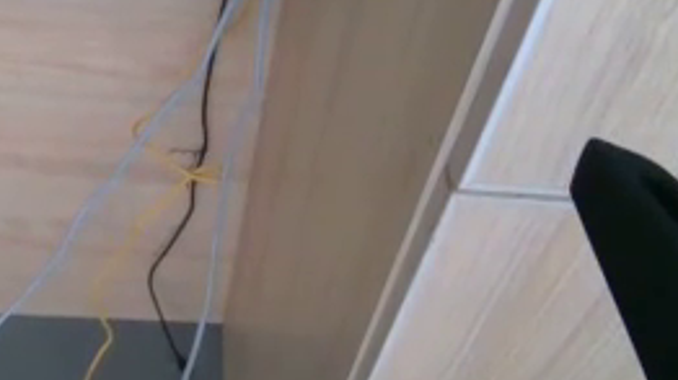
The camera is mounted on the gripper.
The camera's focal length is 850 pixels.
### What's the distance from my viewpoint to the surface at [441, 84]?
That's 0.406 m.

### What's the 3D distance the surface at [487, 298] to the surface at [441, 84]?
approx 0.099 m

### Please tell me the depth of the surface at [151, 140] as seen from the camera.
The depth is 0.992 m.

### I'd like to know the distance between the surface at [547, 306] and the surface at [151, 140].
About 0.667 m apart.

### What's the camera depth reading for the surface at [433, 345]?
It's roughly 0.437 m from the lens.

